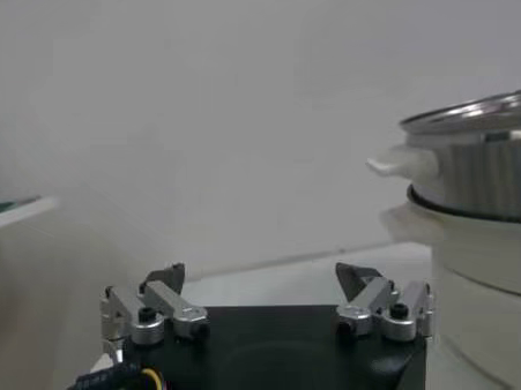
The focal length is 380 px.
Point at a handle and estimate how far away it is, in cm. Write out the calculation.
Location: (406, 162)
Edge pixels: (374, 158), (438, 167)
Apparent span = sqrt((438 - 374)**2 + (167 - 158)**2) = 65 px
Real span ~ 5.5 cm
Depth = focal length * real span / apparent span = 380 * 5.5 / 65 = 32.2 cm
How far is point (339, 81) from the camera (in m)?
0.624
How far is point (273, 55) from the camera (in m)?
0.631
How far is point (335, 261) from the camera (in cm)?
63.5
